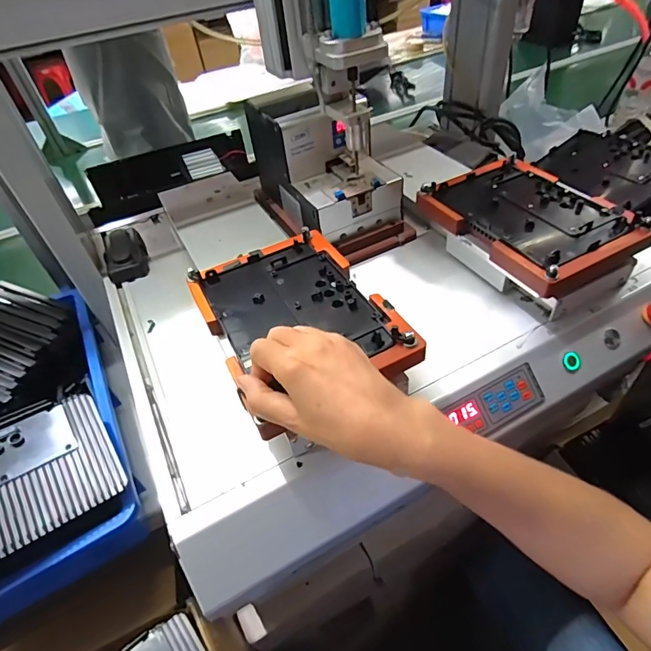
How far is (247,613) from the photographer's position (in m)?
0.613

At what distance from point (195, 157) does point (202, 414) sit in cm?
70.1

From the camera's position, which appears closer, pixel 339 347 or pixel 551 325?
pixel 339 347

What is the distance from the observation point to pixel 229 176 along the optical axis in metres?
0.693

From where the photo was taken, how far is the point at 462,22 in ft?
2.242

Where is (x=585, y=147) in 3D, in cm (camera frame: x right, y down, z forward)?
(40.6, -27.7, 67.2)

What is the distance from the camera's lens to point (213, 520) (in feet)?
1.161

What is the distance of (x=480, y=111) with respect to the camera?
720 mm

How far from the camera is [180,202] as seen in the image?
0.653 meters

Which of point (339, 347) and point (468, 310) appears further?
point (468, 310)

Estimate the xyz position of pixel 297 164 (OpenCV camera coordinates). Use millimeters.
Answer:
(-36, -209, 567)

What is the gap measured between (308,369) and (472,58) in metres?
0.664

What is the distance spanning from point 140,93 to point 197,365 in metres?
0.890

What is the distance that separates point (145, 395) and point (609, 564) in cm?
42.4

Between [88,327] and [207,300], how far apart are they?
0.295 meters

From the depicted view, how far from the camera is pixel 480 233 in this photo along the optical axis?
0.491 metres

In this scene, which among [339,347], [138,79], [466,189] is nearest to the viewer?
[339,347]

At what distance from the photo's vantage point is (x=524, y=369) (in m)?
0.426

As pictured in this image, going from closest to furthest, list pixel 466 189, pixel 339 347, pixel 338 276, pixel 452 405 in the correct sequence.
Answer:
1. pixel 339 347
2. pixel 452 405
3. pixel 338 276
4. pixel 466 189

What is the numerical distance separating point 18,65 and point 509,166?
4.180 ft

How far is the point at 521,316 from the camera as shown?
18.47 inches

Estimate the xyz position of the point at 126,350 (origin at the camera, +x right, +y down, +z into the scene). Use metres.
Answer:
(-0.225, 0.028, 0.497)

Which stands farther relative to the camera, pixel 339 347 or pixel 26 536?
pixel 26 536
